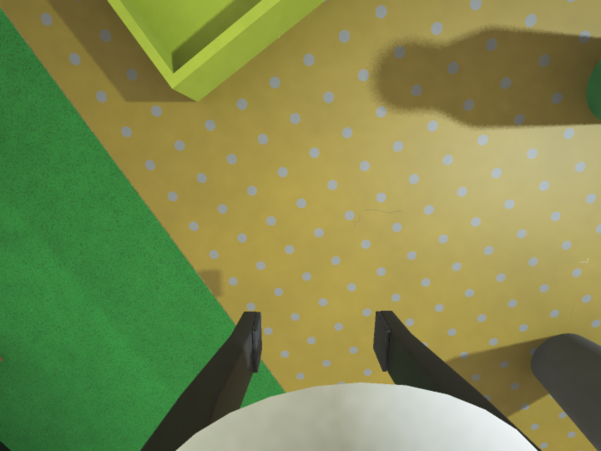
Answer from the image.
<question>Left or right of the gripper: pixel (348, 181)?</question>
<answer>right</answer>
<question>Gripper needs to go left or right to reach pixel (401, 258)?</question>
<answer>right</answer>
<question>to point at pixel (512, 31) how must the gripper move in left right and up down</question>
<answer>right 12.3 centimetres, then up 15.0 centimetres</answer>
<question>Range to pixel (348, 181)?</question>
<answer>roughly 19.2 centimetres</answer>
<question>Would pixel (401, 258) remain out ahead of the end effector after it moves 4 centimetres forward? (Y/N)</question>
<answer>Y</answer>
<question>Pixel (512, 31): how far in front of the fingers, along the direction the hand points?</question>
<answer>roughly 8.2 centimetres</answer>
